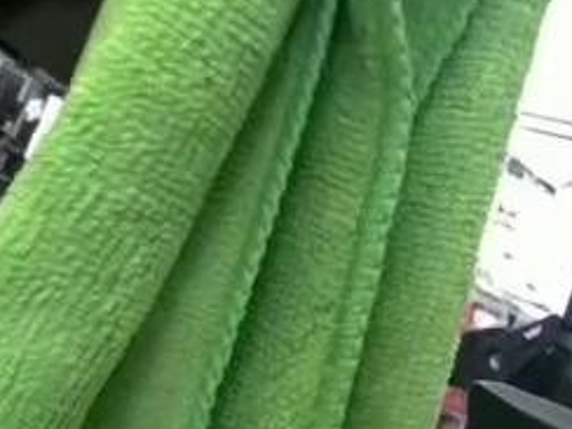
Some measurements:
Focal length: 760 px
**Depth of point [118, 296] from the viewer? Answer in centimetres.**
It's about 9.8 cm away.

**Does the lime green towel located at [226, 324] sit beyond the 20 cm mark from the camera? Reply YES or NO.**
NO

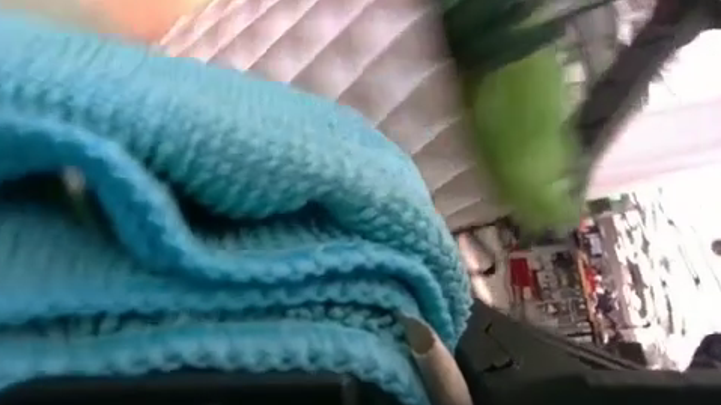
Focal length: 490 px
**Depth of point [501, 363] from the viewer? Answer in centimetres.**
It's about 6.0 cm away.

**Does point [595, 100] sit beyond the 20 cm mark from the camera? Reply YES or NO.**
YES

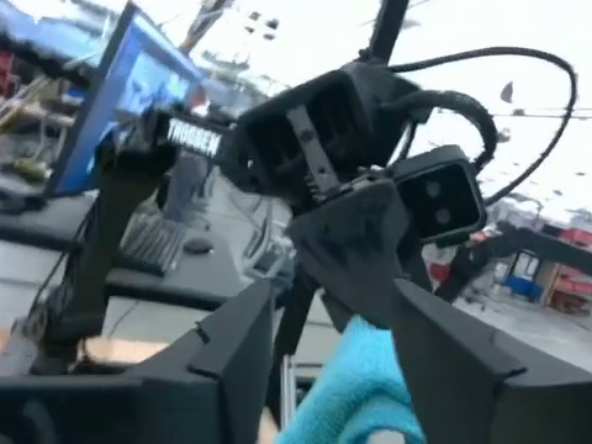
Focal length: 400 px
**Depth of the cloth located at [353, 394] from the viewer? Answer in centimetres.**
It's about 13.7 cm away.

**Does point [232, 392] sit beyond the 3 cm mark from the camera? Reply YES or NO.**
YES

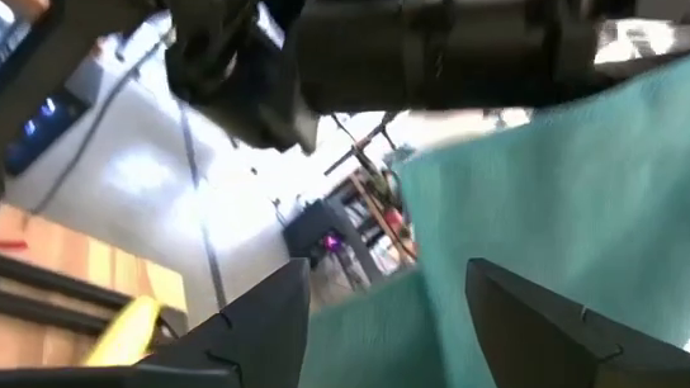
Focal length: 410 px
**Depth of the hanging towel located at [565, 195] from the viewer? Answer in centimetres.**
It's about 15.5 cm away.

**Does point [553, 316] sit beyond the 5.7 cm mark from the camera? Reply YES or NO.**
YES

